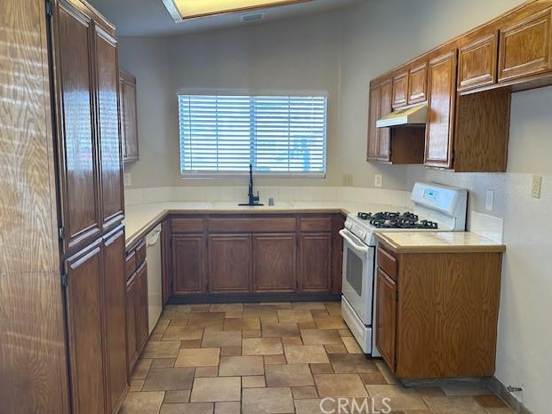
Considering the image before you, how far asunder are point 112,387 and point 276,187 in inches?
112

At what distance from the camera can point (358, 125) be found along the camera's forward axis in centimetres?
446

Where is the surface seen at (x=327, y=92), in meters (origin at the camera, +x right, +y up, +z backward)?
(0.54, 1.19, -4.59)

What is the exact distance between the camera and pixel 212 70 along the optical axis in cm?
449

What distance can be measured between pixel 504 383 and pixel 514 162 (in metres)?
1.29

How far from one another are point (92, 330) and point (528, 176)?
2.30 m

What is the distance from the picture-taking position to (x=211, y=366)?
3.00 metres

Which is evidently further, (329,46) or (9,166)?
(329,46)

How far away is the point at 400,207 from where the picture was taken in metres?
4.08

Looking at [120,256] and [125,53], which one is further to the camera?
[125,53]

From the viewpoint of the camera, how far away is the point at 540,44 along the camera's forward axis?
73.5 inches

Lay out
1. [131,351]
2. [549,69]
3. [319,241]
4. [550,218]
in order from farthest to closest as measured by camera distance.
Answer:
[319,241] → [131,351] → [550,218] → [549,69]

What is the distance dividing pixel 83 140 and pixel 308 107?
3169mm

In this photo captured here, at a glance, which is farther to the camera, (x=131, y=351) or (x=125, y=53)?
(x=125, y=53)

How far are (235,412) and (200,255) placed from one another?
1.83 m

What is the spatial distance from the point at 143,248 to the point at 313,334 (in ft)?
4.89

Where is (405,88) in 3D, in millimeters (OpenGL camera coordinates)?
(993, 908, -3364)

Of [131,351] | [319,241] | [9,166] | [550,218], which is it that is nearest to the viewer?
[9,166]

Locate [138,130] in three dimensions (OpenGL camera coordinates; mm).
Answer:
(-1378, 770, -4405)

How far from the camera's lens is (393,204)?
420cm

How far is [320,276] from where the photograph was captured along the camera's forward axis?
13.8ft

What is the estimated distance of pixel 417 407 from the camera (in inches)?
99.4

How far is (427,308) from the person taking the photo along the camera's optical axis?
8.59 feet
